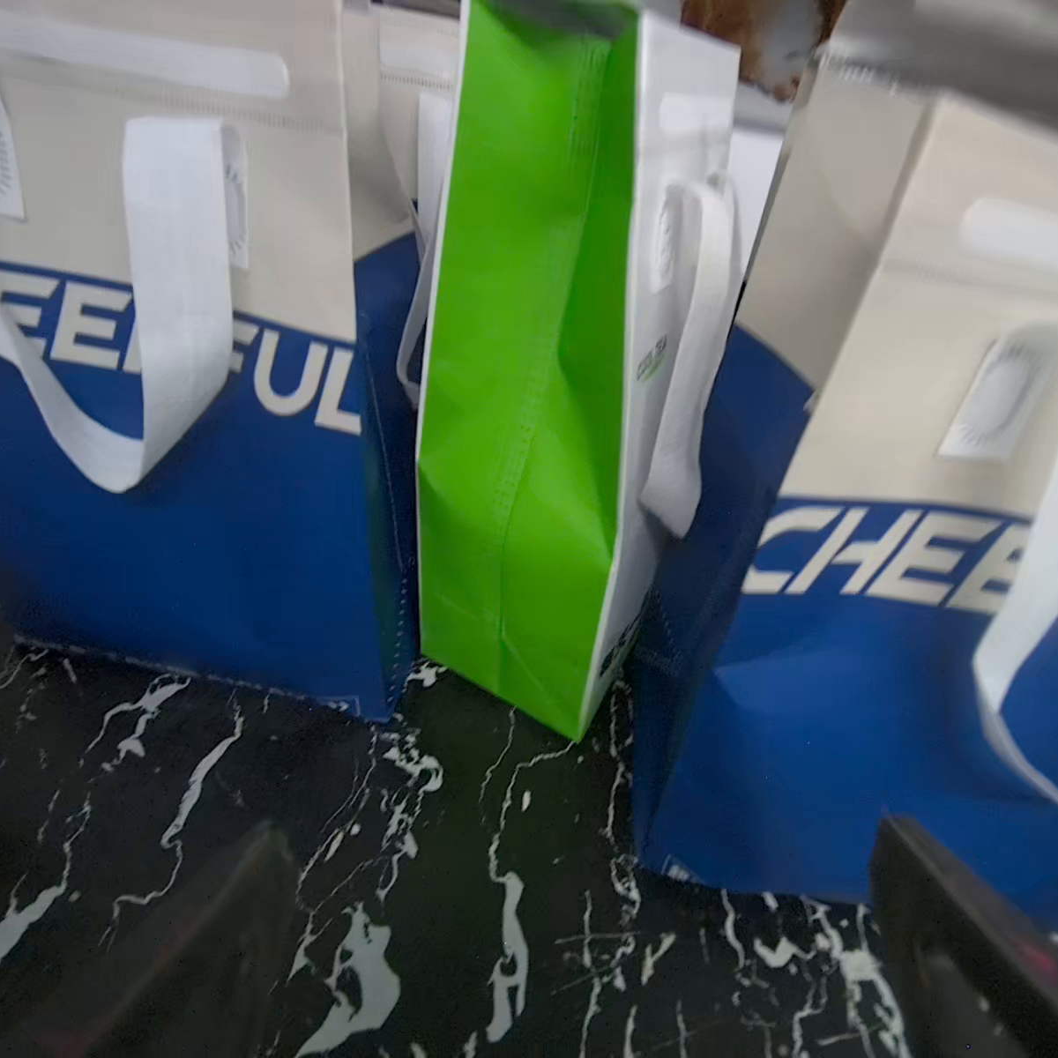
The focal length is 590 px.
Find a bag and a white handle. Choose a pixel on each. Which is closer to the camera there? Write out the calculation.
Bag: at (584, 244), depth: about 19.2 cm
White handle: at (673, 475), depth: about 22.0 cm
Compare the depths: 19.2 < 22.0
Answer: bag
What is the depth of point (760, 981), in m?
0.23
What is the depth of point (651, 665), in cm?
29.9
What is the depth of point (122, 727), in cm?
26.8
